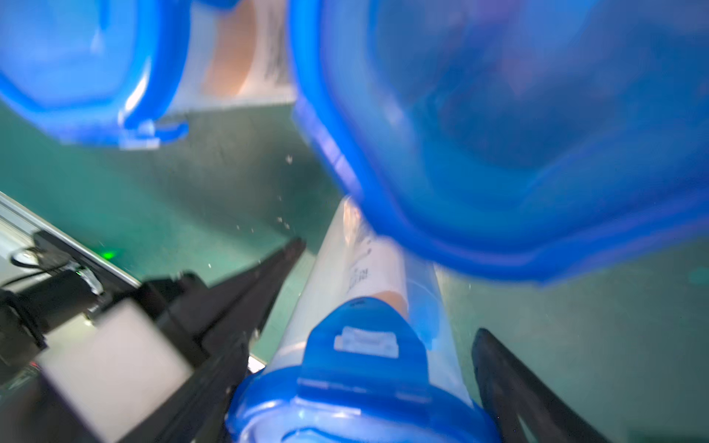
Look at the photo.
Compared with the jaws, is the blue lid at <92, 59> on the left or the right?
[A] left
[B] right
[A] left
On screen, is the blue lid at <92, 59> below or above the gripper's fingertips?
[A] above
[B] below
[A] above
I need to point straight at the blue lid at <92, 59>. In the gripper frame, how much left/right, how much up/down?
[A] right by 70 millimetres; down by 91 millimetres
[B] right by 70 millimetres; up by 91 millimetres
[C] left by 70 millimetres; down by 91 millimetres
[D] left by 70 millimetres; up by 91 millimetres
[D] left by 70 millimetres; up by 91 millimetres
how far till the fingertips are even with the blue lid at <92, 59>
12 millimetres
